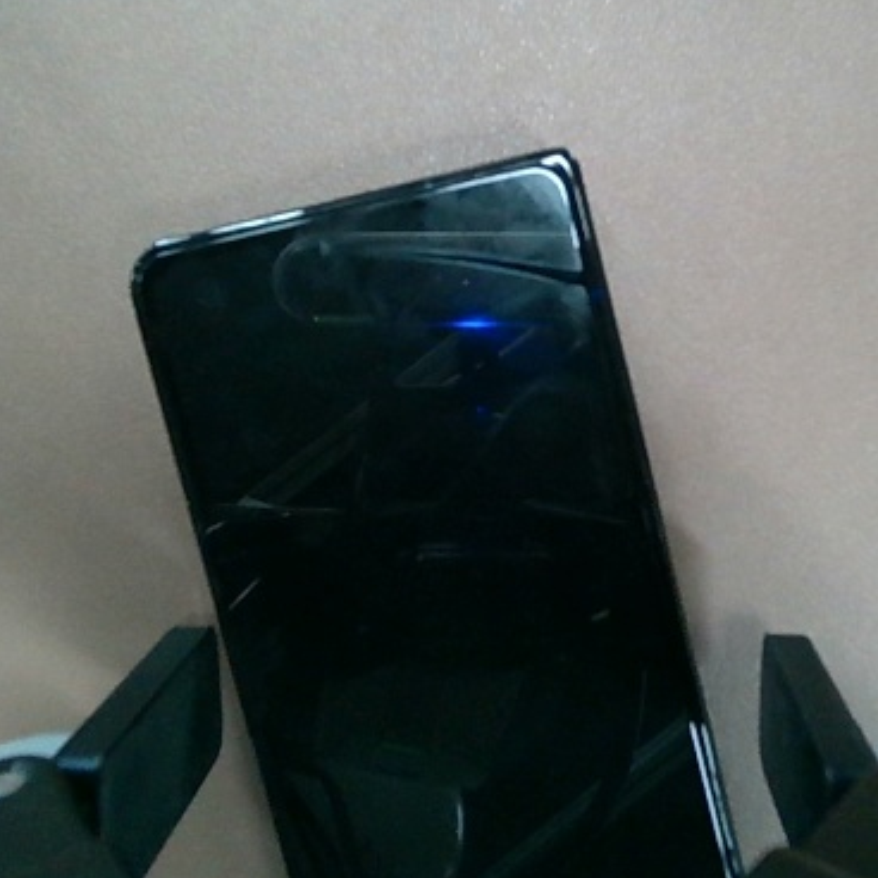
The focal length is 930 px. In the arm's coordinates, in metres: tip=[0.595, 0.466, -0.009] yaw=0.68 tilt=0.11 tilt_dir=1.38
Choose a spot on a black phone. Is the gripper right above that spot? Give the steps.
Black phone: at (392, 375)
Going straight down, the gripper lands at: (498, 657)
Offset right in the image ≈ -0.015 m
Offset up in the image ≈ 0.052 m
Image right, in the arm's axes = (cos(yaw), sin(yaw)) = (cos(0.68), sin(0.68)) = (0.778, 0.629)
Image up, in the arm's axes = (-sin(yaw), cos(yaw)) = (-0.629, 0.778)
Move = offset right · image right + offset up · image up = -0.015 · (0.778, 0.629) + 0.052 · (-0.629, 0.778) = (-0.044, 0.031) m
Target = tip + move = (0.595, 0.466) + (-0.044, 0.031) = (0.551, 0.497) m
Distance to move = √((-0.044)² + 0.031²) = 0.054 m
Lined up (within 0.02 m)? 0.054 ≥ 0.02, so no
